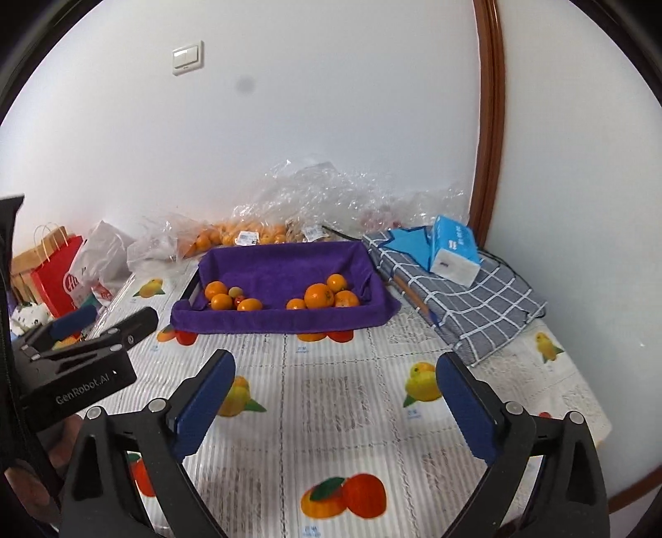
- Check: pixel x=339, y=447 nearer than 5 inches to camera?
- Nope
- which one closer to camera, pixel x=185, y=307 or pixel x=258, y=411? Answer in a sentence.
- Pixel x=258, y=411 is closer to the camera.
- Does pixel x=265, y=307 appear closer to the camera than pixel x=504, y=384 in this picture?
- Nope
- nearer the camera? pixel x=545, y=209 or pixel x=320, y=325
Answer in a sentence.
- Pixel x=320, y=325 is closest.
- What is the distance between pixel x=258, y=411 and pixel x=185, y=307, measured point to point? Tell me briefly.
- About 8.5 inches apart.
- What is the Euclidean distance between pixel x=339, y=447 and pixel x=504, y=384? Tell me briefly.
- Around 9.1 inches, point to point.
